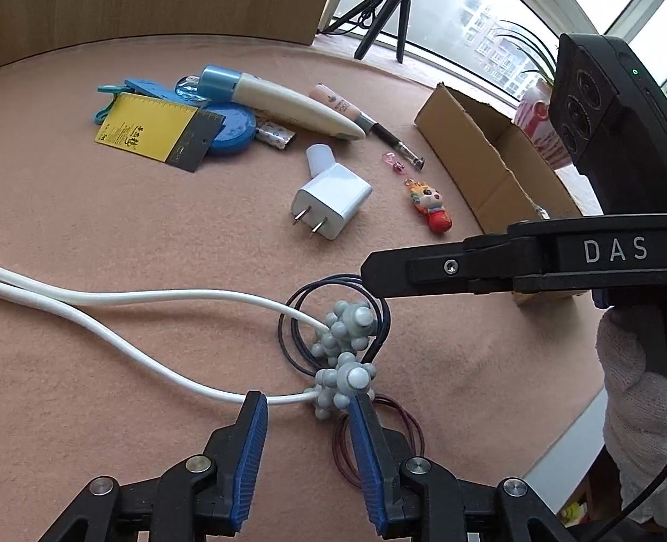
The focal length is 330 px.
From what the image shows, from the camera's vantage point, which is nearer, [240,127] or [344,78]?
[240,127]

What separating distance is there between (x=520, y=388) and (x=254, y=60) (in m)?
0.429

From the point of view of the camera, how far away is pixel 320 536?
0.385 feet

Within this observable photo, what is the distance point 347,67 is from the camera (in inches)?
15.99

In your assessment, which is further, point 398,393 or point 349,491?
point 398,393

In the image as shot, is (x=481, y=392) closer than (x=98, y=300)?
No

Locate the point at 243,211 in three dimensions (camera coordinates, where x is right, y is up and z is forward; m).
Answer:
(-0.056, 0.039, 0.200)

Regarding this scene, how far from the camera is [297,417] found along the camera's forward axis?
14.7 cm

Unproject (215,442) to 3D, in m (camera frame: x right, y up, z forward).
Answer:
(-0.034, -0.050, 0.083)

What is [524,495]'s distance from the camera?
2.15 inches

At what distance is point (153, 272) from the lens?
15.6 cm

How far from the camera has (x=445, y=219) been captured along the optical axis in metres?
0.257

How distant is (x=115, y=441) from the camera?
10.6cm

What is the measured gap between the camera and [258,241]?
7.57 inches

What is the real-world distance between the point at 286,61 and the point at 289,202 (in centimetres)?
26.0

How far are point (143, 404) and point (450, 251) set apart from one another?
0.470 ft

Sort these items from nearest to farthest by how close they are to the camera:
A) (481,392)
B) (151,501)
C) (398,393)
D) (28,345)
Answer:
(151,501)
(28,345)
(398,393)
(481,392)

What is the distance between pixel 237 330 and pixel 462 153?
283 mm

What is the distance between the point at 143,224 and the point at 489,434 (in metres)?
0.256

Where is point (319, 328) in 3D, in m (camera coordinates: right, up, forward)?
(-0.007, -0.029, 0.165)

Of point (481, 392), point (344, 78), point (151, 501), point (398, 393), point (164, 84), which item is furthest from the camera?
point (344, 78)

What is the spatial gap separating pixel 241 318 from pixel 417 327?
0.362 ft

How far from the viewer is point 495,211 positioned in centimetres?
28.3
